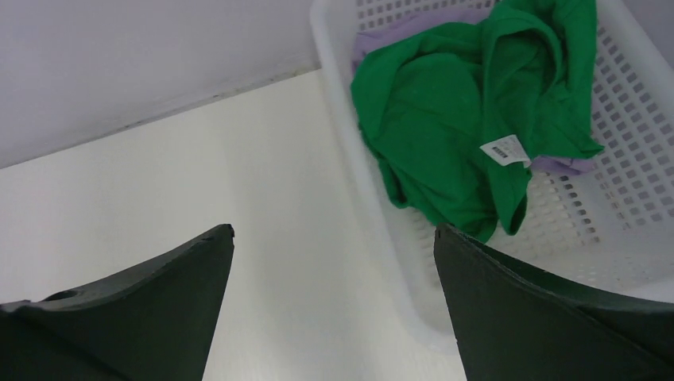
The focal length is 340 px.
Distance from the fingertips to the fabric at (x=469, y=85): 7.9 inches.
